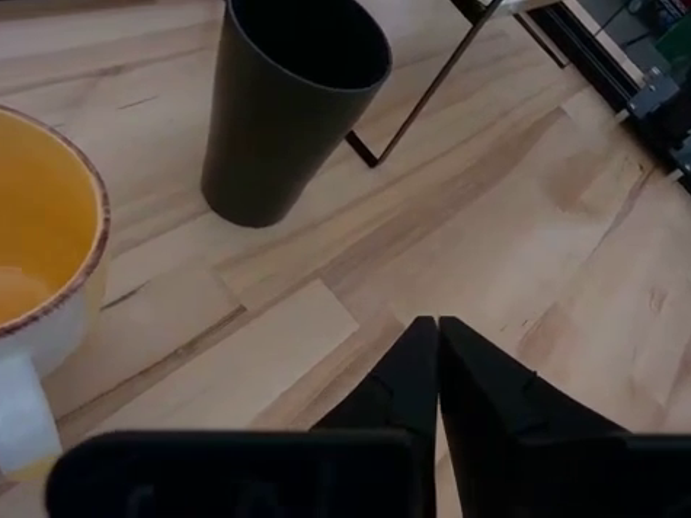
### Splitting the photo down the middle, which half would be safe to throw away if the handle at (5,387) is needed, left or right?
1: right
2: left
1

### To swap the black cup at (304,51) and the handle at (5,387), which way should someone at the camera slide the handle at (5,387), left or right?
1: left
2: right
2

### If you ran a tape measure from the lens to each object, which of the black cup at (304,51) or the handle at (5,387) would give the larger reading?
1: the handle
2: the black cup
2

